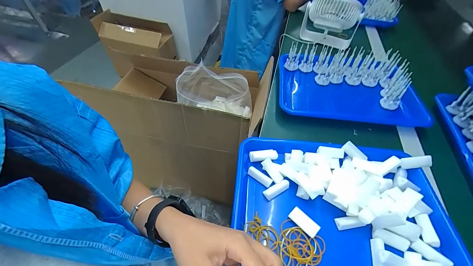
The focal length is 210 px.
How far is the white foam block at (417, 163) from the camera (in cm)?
37.6
